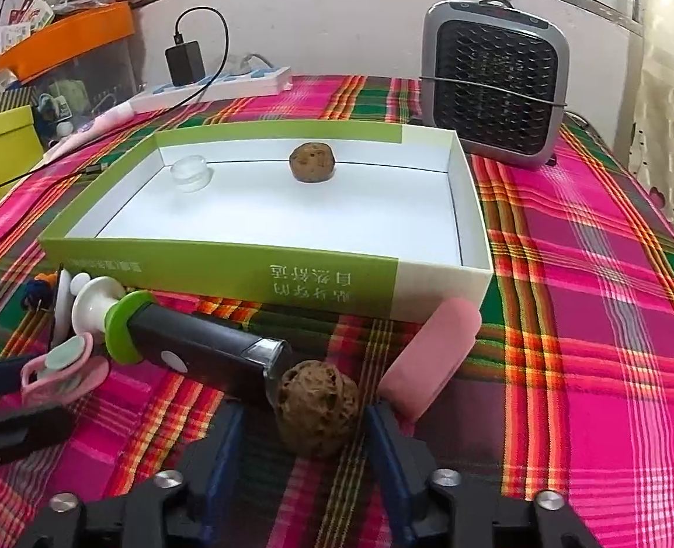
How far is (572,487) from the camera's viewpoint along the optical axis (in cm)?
9.7

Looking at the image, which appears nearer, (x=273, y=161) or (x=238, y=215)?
(x=238, y=215)

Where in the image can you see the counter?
(626, 395)

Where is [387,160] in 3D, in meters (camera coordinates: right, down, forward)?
(0.037, -0.082, 0.251)

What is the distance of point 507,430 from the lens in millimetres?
117

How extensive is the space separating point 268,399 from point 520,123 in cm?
26.0

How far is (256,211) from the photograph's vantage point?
219 mm

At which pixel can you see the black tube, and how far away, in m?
(212, 351), 0.118 m

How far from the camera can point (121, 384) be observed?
133mm

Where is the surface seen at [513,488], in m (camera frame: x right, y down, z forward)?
(0.066, 0.073, 0.100)

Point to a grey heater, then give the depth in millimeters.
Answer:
[498, 83], 224 millimeters

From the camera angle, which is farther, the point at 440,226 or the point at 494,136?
the point at 494,136

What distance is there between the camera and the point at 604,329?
149 millimetres

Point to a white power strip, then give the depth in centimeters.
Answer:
(218, 86), 42.5 centimeters

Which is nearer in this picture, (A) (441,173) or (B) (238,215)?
(B) (238,215)

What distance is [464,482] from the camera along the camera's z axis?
0.072 m

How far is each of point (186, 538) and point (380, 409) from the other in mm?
71

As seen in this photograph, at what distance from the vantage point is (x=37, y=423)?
89mm

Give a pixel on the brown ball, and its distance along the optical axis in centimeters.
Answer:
[318, 416], 10.2 centimeters

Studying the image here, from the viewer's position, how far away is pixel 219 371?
12.0cm

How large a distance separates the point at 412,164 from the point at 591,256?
0.140 meters

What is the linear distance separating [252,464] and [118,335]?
0.075m
